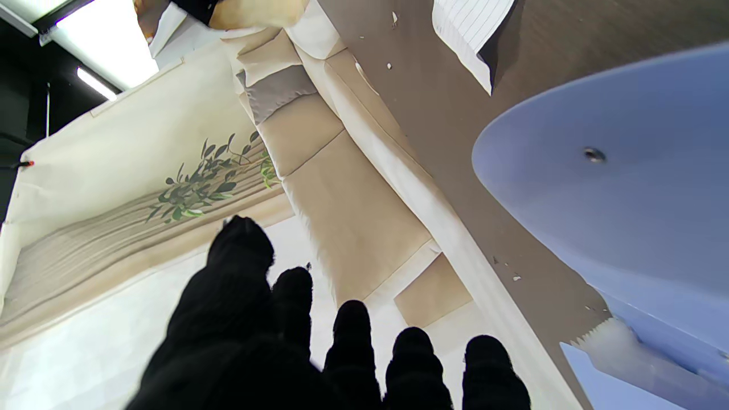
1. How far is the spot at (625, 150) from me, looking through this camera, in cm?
Estimated at 7.3 centimeters.
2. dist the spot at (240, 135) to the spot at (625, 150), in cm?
Roughly 90.9 centimeters in a straight line.
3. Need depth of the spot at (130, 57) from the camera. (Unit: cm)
The spot at (130, 57) sits about 248.4 centimeters away.
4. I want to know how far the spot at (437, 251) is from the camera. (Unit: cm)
56.4 centimeters or so.
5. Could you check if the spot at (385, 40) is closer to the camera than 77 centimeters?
yep
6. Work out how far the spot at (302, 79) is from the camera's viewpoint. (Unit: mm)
It's roughly 876 millimeters from the lens.
